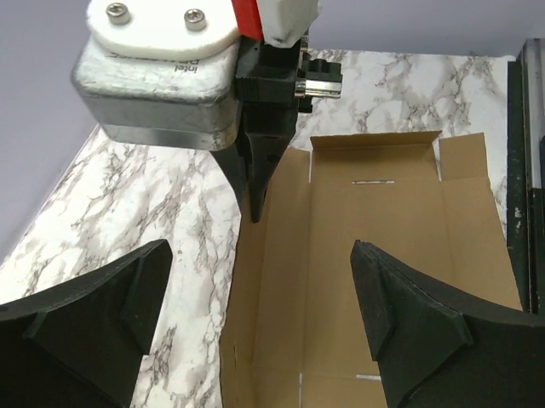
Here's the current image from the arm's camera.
Okay, pixel (x=294, y=95) versus pixel (x=386, y=200): which one's closer to the camera? pixel (x=294, y=95)
How far from the camera would you say pixel (x=142, y=191) is? 0.550 m
i need the depth for pixel (x=392, y=166) 0.490 m
pixel (x=374, y=183) or pixel (x=409, y=83) nearer to camera pixel (x=374, y=183)
Pixel (x=77, y=376) — depth? 0.082 m
Give the 3D distance separating pixel (x=374, y=183) and pixel (x=386, y=200). 0.032 m
